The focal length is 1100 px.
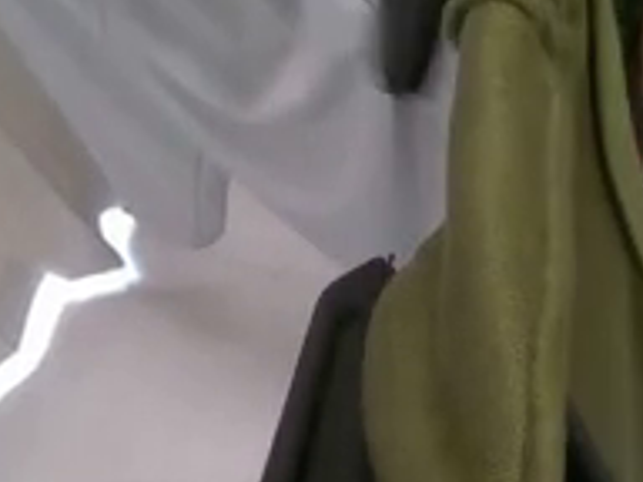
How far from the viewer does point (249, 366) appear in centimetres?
148.1

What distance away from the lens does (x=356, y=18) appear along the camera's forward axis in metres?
0.720

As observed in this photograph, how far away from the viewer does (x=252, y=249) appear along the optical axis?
1610mm

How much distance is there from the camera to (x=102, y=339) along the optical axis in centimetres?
160.8

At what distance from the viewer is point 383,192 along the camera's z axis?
878 millimetres

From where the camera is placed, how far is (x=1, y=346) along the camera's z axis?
1.615 metres

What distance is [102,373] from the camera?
1566 mm

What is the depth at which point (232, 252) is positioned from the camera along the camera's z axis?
1.616m
